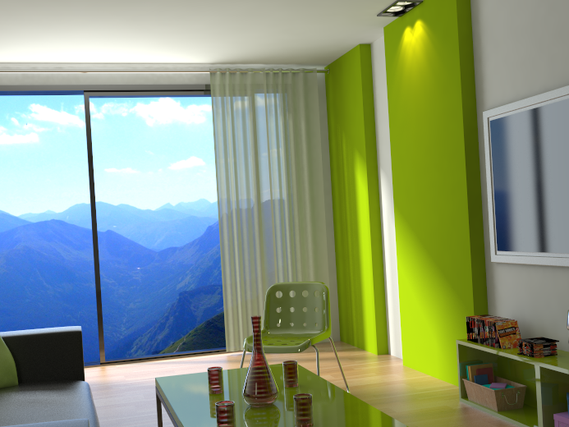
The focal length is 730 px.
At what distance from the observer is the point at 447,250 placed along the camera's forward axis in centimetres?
490

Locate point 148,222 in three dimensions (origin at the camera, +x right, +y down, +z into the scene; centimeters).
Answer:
(-237, 15, 1263)

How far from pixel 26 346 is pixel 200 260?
28.6 ft

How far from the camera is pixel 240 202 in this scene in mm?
6671

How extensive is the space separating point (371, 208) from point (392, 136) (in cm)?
76

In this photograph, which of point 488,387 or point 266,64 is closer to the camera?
point 488,387

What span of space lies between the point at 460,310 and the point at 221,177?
8.85 feet

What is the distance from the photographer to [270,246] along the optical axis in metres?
6.70

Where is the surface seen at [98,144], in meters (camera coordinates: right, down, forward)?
(-3.19, -1.17, 12.47)

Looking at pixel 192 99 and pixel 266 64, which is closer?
pixel 266 64

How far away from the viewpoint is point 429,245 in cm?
514

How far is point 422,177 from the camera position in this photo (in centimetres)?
520

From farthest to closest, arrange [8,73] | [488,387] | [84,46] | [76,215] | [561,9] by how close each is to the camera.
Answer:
[76,215], [8,73], [84,46], [488,387], [561,9]

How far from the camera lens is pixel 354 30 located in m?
5.75

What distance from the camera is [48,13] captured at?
4834 mm

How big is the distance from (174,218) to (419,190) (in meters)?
8.00

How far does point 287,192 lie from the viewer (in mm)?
6743

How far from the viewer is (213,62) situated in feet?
21.5

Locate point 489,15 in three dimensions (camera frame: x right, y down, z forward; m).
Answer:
(1.25, -1.21, 4.48)

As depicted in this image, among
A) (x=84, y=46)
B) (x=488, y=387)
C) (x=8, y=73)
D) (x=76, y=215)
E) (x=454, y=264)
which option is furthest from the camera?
(x=76, y=215)

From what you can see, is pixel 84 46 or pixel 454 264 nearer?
pixel 454 264

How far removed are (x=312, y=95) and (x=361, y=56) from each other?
2.66ft

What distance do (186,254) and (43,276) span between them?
7.95 ft
